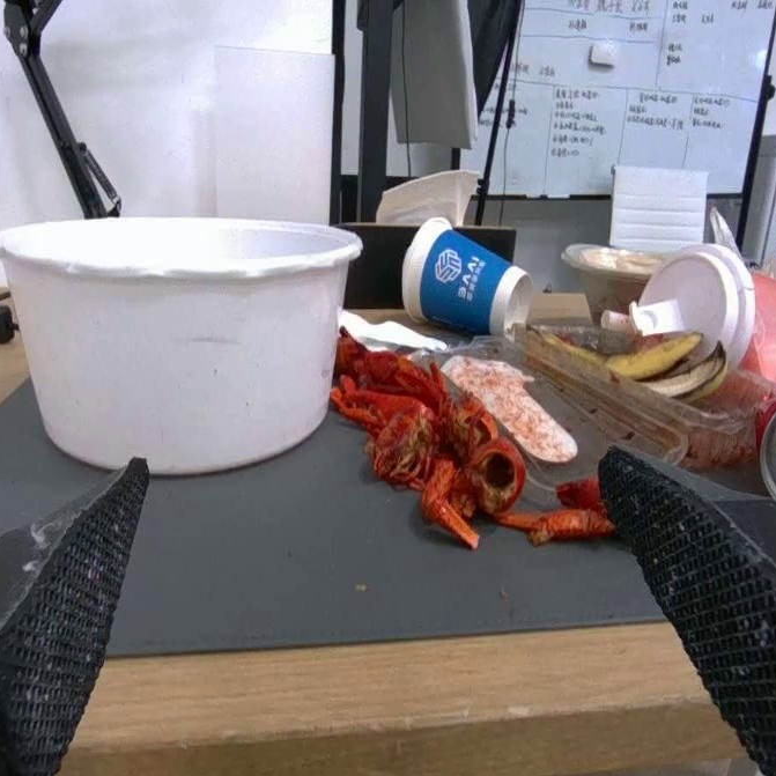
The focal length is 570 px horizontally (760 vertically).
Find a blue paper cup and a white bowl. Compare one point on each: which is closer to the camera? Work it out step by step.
Blue paper cup: at (458, 285), depth ~ 59.1 cm
White bowl: at (180, 337), depth ~ 27.2 cm
Depths: 27.2 < 59.1
Closer: white bowl
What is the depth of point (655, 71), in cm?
248.3
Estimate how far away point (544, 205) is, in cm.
291.7
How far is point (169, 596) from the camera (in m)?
0.229
